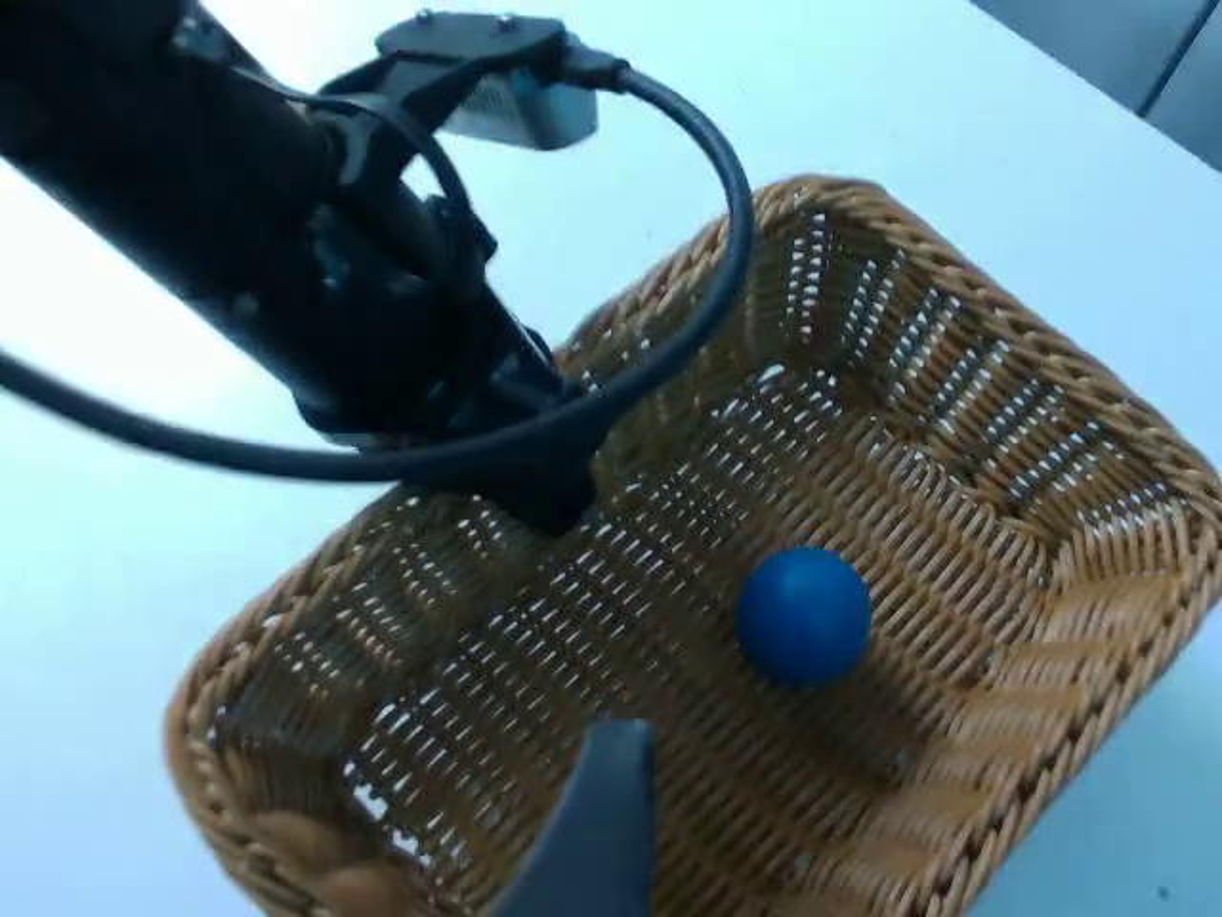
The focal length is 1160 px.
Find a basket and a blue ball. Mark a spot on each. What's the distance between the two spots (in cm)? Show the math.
Basket: at (375, 734), depth ~ 41.8 cm
Blue ball: at (804, 606), depth ~ 40.6 cm
Offset in the image plane ~ 15.9 cm
Depth offset = 41.8 - 40.6 = 1.2 cm
Total distance = sqrt(offset in the image plane**2 + depth offset**2) = sqrt(15.9**2 + 1.2**2) = 15.9 cm
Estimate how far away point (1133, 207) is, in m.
0.551
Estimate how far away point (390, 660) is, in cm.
40.4
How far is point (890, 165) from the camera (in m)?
0.555
